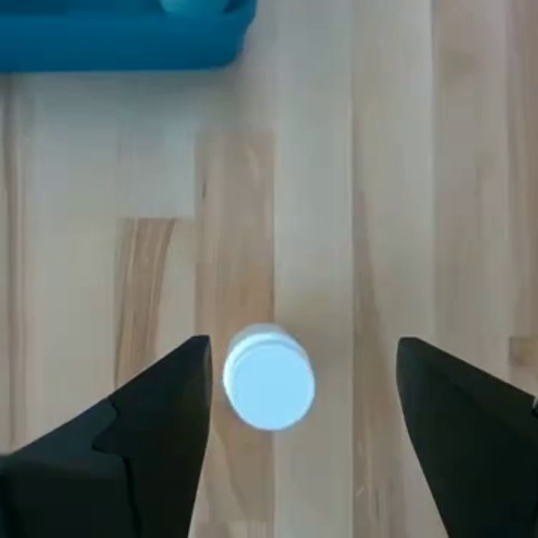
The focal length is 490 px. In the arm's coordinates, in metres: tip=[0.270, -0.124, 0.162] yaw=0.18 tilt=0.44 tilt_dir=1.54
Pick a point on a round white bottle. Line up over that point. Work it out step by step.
Round white bottle: at (269, 380)
Spot straight below the gripper: (264, 337)
Error right in the image ~ 0.001 m
Error up in the image ~ -0.017 m
Image right, in the arm's axes = (cos(yaw), sin(yaw)) = (cos(0.18), sin(0.18)) = (0.984, 0.179)
Image up, in the arm's axes = (-sin(yaw), cos(yaw)) = (-0.179, 0.984)
Move = error right * image right + error up * image up = 0.001 * (0.984, 0.179) + (-0.017) * (-0.179, 0.984) = (0.004, -0.017) m
New position = tip + move = (0.270, -0.124) + (0.004, -0.017) = (0.274, -0.141) m
Distance to move = sqrt(0.004**2 + (-0.017)**2) = 0.017 m
Already lined up (within 0.02 m)? 0.017 < 0.02, so yes
